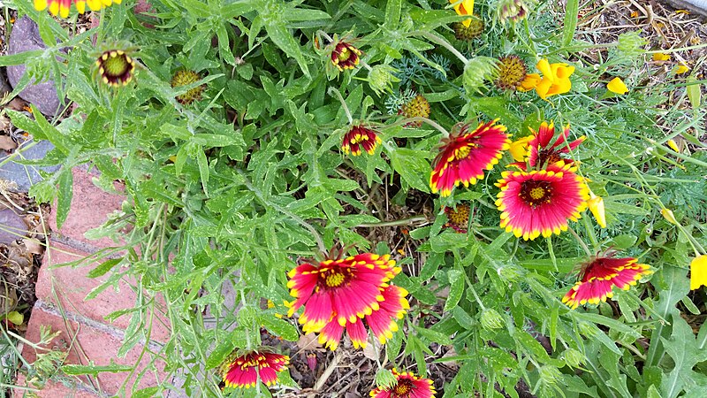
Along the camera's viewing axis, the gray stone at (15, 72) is 88cm out.
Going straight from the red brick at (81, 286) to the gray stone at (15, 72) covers 26cm.
